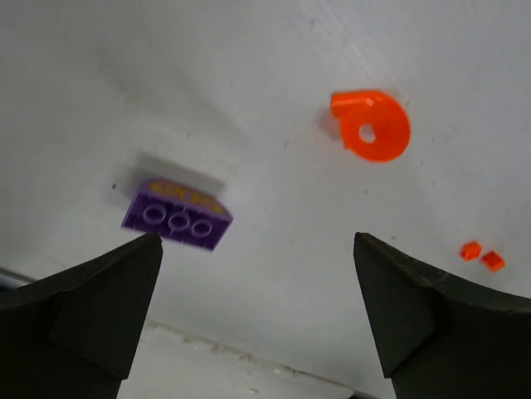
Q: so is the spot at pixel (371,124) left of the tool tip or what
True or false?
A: false
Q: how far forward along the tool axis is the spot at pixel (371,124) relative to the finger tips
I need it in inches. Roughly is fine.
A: 4 inches
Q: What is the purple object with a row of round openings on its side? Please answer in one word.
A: Brick
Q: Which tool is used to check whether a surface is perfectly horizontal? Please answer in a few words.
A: A spirit level
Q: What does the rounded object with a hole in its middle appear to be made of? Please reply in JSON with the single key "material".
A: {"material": "plastic"}
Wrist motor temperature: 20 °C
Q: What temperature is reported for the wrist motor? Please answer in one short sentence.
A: The wrist motor temperature is 20 °C.
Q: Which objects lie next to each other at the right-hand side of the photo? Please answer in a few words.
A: Two tiny orange pieces
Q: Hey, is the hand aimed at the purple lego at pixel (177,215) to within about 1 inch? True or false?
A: false
